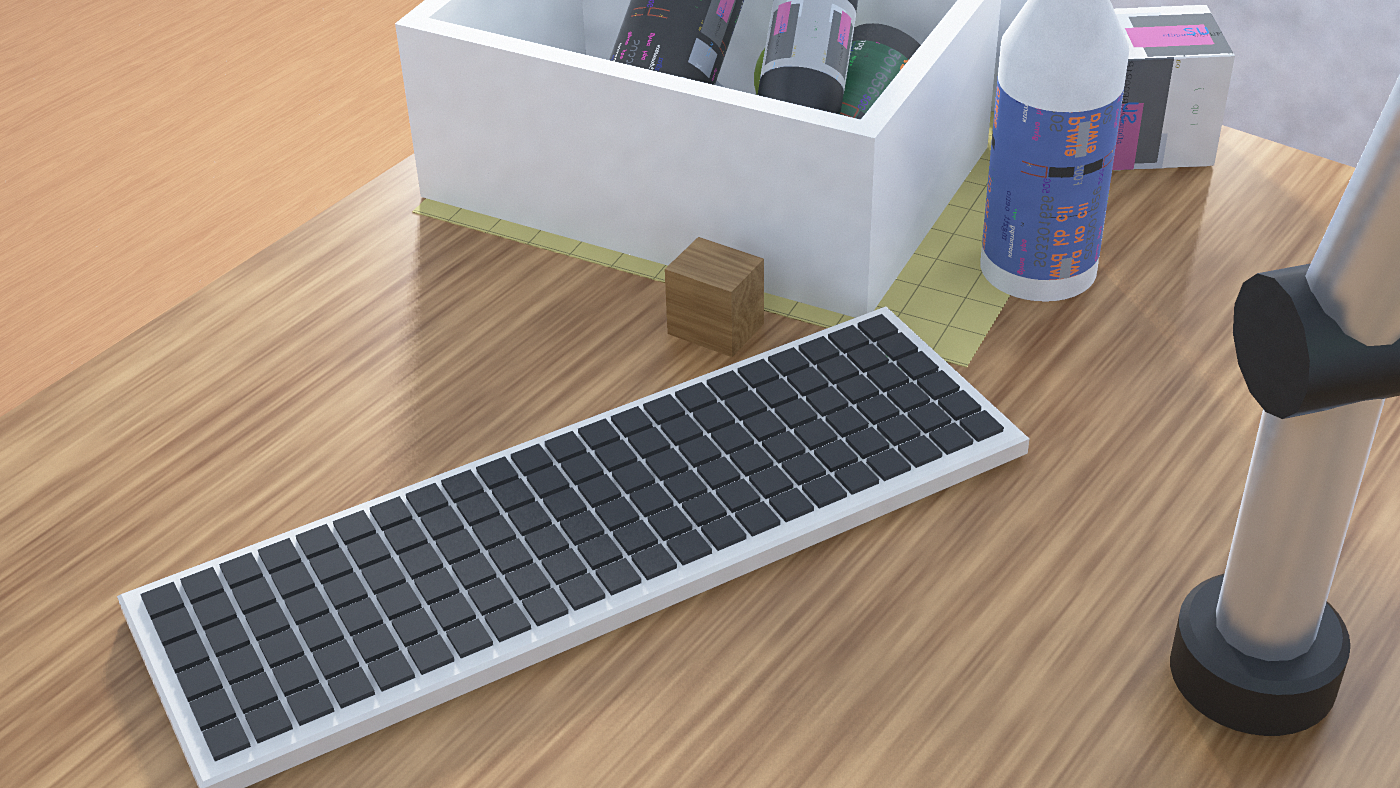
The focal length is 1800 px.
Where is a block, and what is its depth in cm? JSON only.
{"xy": [715, 296], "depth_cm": 97.0}
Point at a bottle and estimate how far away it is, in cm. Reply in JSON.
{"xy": [808, 52], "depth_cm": 99.5}
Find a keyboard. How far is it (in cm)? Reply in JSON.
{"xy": [551, 544], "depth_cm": 85.6}
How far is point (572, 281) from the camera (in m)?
1.048
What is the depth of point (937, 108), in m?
1.023
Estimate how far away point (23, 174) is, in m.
2.651
